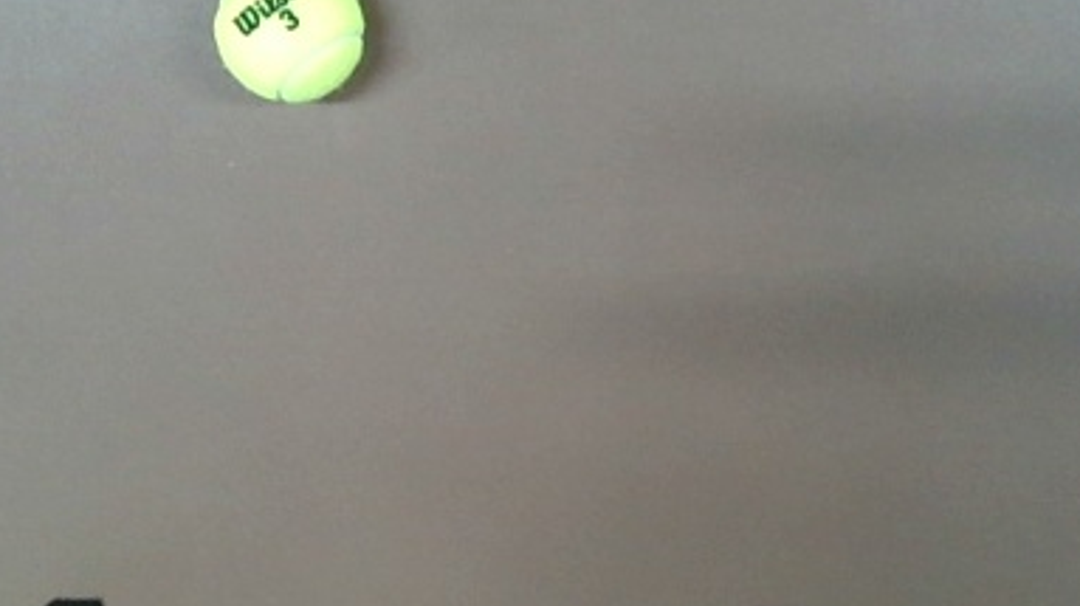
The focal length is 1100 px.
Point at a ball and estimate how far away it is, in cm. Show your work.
Location: (286, 18)
Edges: (215, 29), (362, 29)
Size in pixels = 362 - 215 = 147 px
Actual size ≈ 6.7 cm
Distance from the camera = focal length · actual size / size in pixels = 1100 · 6.7 / 147 = 50.1 cm
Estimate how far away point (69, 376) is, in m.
0.589
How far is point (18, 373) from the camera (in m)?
0.589
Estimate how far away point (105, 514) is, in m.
0.605
